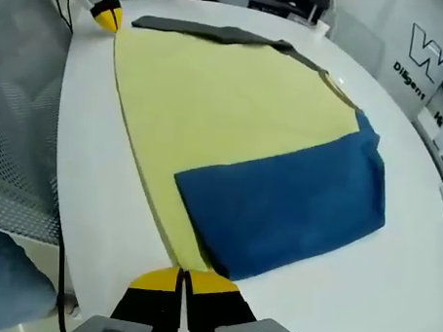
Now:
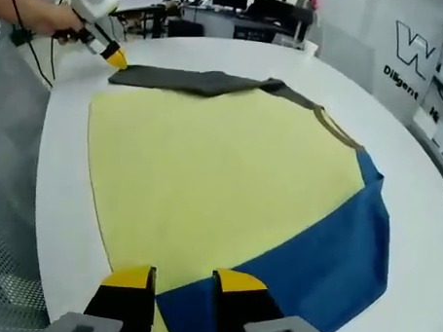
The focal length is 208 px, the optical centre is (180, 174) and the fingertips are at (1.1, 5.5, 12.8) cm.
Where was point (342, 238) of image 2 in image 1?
[337, 165]
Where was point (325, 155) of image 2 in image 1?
[326, 104]
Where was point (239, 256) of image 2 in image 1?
[244, 156]
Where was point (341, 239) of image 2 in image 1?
[337, 166]
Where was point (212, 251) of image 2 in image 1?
[221, 151]
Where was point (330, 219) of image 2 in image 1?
[327, 147]
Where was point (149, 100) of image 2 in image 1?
[170, 41]
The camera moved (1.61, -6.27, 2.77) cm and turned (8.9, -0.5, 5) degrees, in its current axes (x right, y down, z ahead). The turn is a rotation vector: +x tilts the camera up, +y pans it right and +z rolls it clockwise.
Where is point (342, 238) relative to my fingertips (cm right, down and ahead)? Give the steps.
Match in image 1: (337, 165)
Lens distortion: too large to triangulate
Depth by eye ≈ 15.8 cm
Right of the camera ≈ 16.7 cm
Down from the camera ≈ 6.6 cm
From the fingertips = (right, down, depth) − fingertips = (16.7, 6.6, 15.8) − (1.1, 5.5, 12.8) = (15.6, 1.1, 3.0) cm
If I closed now, would that point be between the fingertips? no
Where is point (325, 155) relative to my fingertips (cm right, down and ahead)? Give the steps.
Match in image 1: (326, 104)
Lens distortion: too large to triangulate
Depth by eye ≈ 24.9 cm
Right of the camera ≈ 21.3 cm
Down from the camera ≈ -2.8 cm
From the fingertips = (right, down, depth) − fingertips = (21.3, -2.8, 24.9) − (1.1, 5.5, 12.8) = (20.2, -8.3, 12.1) cm
If I closed now, would that point be between the fingertips? no
